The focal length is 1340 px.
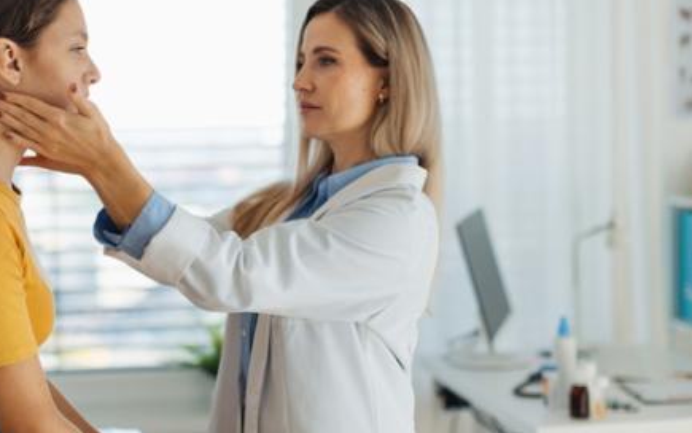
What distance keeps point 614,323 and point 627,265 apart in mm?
174

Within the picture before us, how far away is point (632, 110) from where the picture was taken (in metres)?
3.80

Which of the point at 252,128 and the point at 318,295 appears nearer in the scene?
the point at 318,295

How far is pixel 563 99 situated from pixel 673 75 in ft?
1.27

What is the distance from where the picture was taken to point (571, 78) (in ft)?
12.3

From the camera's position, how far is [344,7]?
2.13m

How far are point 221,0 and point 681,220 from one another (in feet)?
4.74

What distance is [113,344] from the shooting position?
12.3 ft

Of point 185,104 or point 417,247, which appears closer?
point 417,247

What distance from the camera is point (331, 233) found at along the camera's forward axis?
1840mm

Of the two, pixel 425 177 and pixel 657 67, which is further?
pixel 657 67

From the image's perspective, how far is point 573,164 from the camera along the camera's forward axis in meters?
3.77

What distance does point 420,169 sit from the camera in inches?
80.1

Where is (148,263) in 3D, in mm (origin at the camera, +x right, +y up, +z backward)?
(-245, -58, -1660)

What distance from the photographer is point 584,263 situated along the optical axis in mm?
3801

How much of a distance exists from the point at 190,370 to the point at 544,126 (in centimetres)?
120

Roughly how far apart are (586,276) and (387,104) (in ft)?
6.01

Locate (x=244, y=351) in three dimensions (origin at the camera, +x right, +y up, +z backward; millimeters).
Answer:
(-154, -204, -2029)

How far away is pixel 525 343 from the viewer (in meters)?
3.79

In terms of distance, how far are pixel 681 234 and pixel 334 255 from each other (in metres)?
2.29

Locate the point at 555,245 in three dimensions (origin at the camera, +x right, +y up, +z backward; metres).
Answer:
(0.59, -0.08, -3.78)
